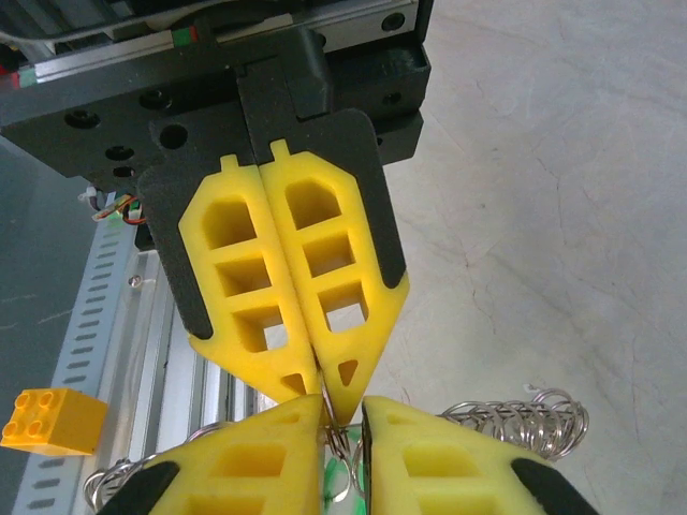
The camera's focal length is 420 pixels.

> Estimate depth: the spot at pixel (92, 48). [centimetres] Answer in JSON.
{"answer_cm": 9.1}
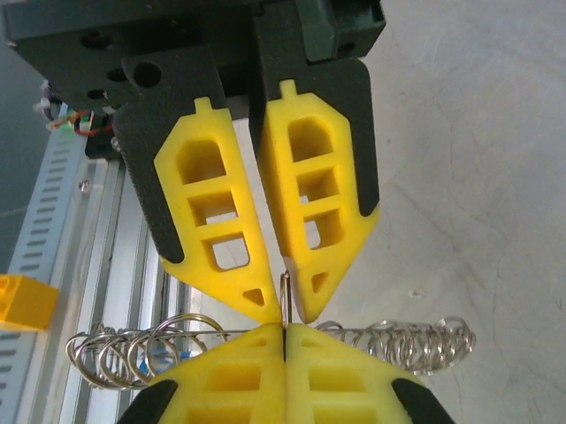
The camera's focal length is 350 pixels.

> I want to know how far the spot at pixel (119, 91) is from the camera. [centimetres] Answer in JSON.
{"answer_cm": 9.8}
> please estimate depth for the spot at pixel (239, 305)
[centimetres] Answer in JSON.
{"answer_cm": 9.1}
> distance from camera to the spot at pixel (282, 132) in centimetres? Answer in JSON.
{"answer_cm": 8.3}
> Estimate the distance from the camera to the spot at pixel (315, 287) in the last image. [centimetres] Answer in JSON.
{"answer_cm": 9.5}
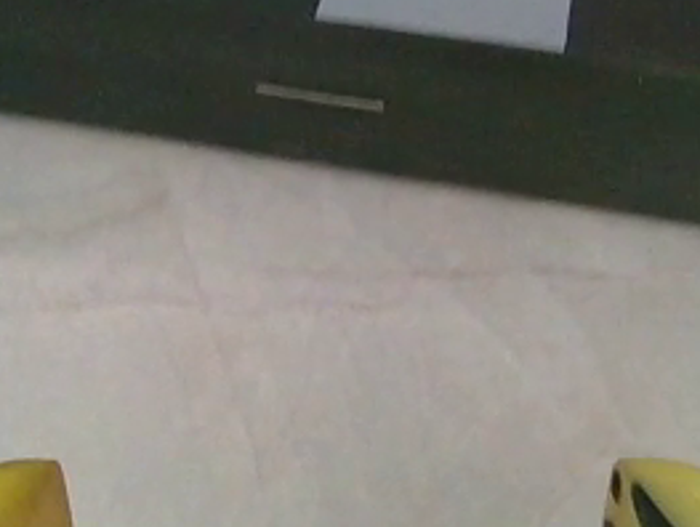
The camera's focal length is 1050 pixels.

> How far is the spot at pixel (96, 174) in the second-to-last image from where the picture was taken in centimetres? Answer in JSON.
{"answer_cm": 32.3}
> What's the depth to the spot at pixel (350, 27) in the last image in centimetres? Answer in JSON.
{"answer_cm": 16.5}
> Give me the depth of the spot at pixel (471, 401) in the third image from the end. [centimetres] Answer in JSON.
{"answer_cm": 22.7}
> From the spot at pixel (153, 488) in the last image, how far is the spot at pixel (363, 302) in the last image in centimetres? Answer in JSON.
{"answer_cm": 4.6}
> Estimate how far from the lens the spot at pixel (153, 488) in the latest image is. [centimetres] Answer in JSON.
{"answer_cm": 16.8}
